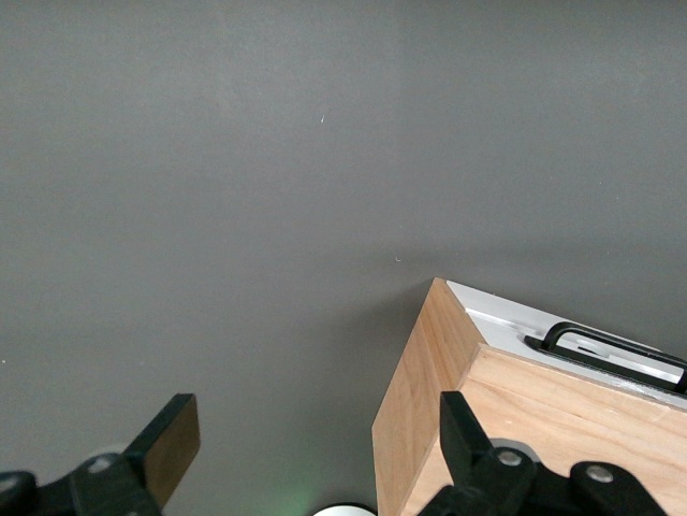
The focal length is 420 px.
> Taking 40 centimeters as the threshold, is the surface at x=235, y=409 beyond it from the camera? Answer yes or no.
Yes.
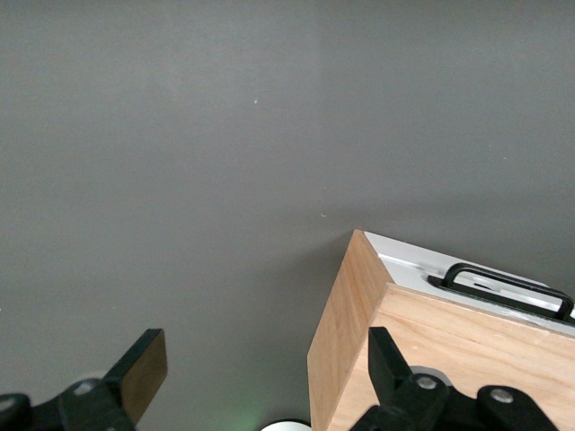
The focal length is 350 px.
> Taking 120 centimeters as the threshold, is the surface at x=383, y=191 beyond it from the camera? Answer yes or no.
No.
